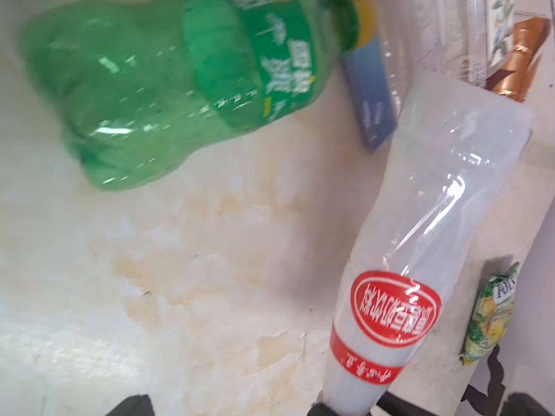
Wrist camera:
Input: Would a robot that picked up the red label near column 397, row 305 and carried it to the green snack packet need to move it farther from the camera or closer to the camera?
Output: farther
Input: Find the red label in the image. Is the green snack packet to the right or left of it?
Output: right
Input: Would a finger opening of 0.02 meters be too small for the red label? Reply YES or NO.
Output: YES
